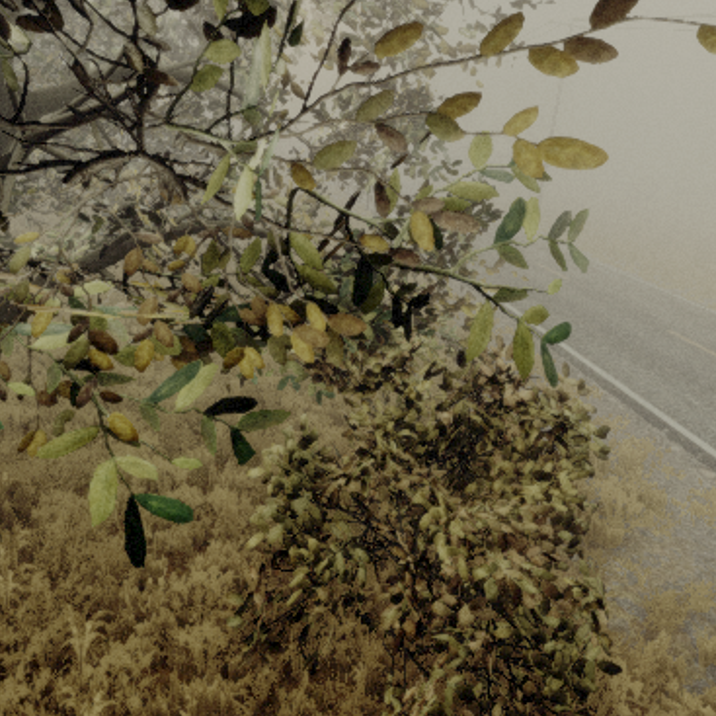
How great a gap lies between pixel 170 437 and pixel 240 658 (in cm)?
383

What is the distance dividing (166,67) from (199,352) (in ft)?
16.4

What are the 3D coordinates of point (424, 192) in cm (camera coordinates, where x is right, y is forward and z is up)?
(25, 228, 64)

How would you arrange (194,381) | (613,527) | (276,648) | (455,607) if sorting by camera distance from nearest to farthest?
(194,381)
(455,607)
(276,648)
(613,527)

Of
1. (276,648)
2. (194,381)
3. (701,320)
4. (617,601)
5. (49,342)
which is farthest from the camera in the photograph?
(701,320)

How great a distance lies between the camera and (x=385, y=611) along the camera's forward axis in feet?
16.0

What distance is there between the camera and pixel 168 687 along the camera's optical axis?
593 cm

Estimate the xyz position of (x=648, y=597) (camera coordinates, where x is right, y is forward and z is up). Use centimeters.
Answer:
(324, 730, -259)

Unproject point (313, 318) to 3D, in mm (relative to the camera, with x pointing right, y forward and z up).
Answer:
(-140, 1999, 138)

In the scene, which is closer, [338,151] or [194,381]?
[338,151]

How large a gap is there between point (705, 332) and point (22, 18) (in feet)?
59.0

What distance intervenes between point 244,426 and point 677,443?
10.4 m

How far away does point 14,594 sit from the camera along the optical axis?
5797mm

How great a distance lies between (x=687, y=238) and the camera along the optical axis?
1347 inches

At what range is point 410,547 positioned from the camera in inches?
214

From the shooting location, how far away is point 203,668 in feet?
19.6

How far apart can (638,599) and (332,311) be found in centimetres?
650

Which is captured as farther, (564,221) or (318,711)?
(318,711)

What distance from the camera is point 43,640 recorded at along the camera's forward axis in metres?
5.58

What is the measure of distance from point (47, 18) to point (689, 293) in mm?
23584

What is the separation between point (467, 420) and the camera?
5153mm

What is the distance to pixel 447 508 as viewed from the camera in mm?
4425
